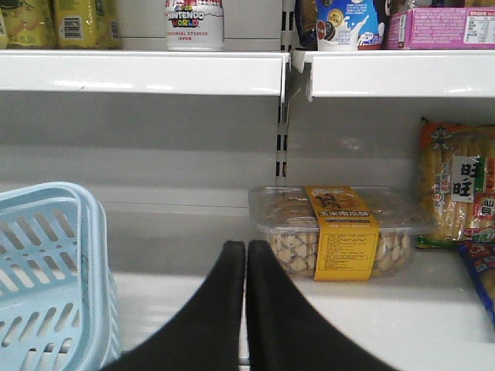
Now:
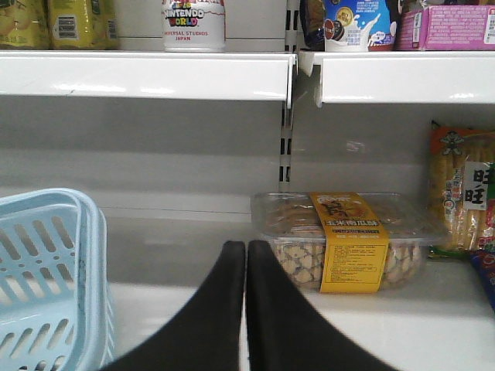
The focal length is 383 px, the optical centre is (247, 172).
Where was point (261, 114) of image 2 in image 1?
[258, 111]
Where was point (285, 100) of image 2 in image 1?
[279, 95]
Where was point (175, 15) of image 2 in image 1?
[178, 16]
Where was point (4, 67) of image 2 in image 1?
[19, 65]
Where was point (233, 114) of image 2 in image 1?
[231, 111]
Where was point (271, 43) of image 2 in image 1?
[268, 43]
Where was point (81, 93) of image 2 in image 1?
[91, 88]
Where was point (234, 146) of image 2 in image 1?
[232, 142]
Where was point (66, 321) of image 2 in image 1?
[71, 304]
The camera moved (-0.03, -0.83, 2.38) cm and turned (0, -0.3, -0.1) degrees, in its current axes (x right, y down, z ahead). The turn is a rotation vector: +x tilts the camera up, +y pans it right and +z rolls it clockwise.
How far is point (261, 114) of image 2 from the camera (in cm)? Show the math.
Same point in image 1: (258, 111)
Lens distortion: small
Without the rotation = (258, 111) rotated by (0, 0.3, 0.1) degrees = (260, 111)
Shift in y = 111 - 114 = -3 px, too small to triangulate
Depth: about 62.5 cm
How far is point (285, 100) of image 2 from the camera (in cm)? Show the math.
Same point in image 1: (279, 95)
Lens distortion: small
Without the rotation = (279, 95) rotated by (0, 0.3, 0.1) degrees = (281, 95)
Shift in y = 95 - 100 = -5 px, too small to triangulate
Depth: about 26.3 cm
